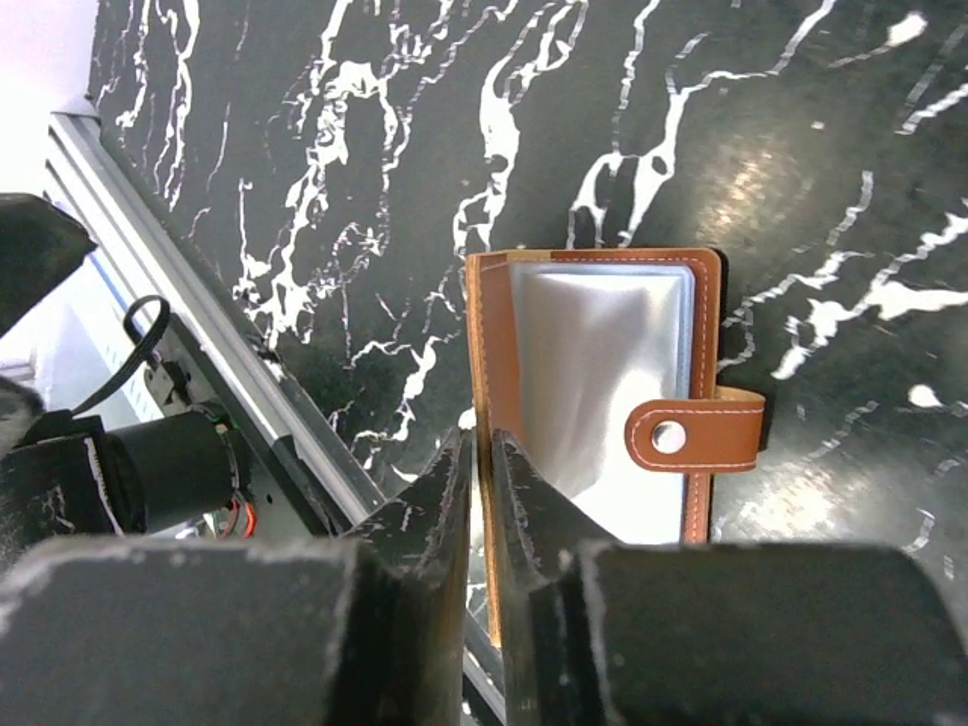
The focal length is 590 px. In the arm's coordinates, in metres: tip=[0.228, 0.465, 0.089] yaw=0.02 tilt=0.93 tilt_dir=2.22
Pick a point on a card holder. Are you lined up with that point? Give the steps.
Card holder: at (593, 341)
Where the gripper would land if lowered vertically: (579, 411)
Gap right in the picture ≈ 0.003 m
Gap up in the picture ≈ 0.022 m
Picture right, in the arm's axes = (cos(yaw), sin(yaw)) = (cos(0.02), sin(0.02)) = (1.000, 0.020)
Picture up, in the arm's axes = (-sin(yaw), cos(yaw)) = (-0.020, 1.000)
Move = gap right * picture right + gap up * picture up = 0.003 * (1.000, 0.020) + 0.022 * (-0.020, 1.000) = (0.003, 0.022) m
Target = tip + move = (0.228, 0.465) + (0.003, 0.022) = (0.231, 0.487) m
Distance to move = sqrt(0.003^2 + 0.022^2) = 0.022 m
Lined up (within 0.02 m)? 0.022 >= 0.02, so no
